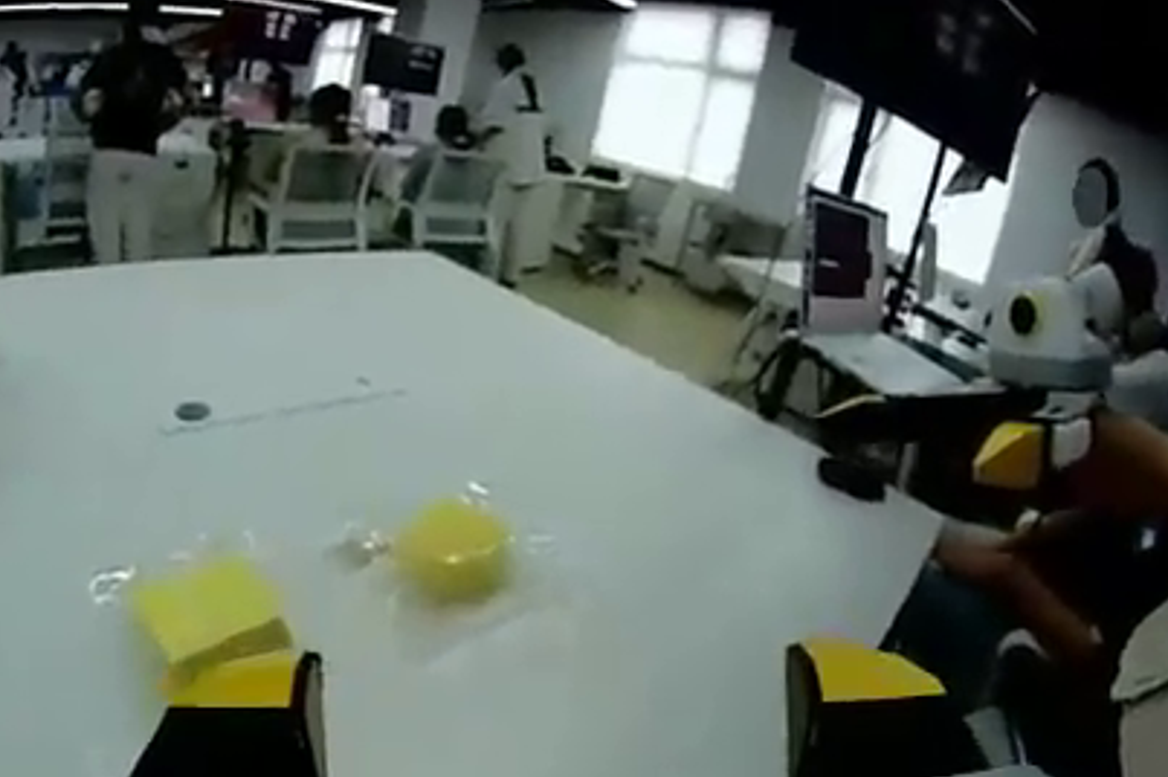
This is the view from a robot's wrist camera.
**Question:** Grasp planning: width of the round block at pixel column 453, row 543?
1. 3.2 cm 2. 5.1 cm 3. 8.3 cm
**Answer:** 3. 8.3 cm

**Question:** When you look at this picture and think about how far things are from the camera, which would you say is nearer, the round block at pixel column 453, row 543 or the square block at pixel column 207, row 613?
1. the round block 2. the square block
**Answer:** 2. the square block

